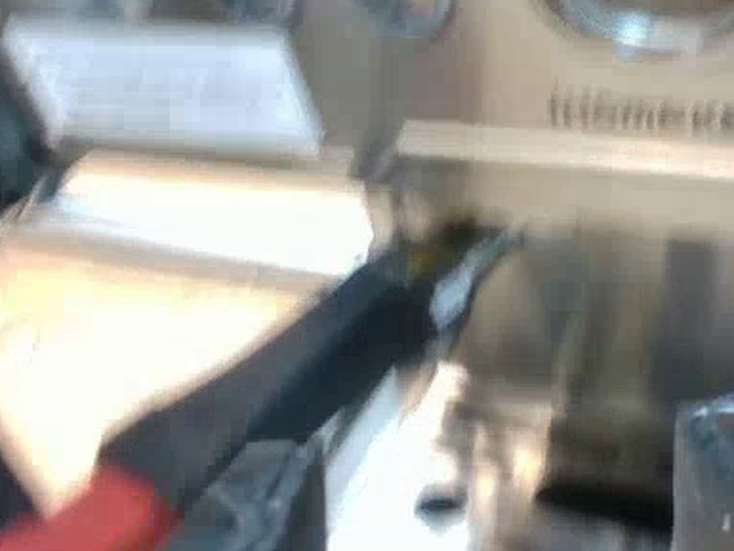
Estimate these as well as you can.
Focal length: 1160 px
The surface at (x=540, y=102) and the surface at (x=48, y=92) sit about 4.5 in from each other.
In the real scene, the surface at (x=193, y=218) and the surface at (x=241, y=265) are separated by 1.9 in, point to point.
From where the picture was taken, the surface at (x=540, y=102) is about 7.6 in away.
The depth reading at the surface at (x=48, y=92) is 10.1 in.
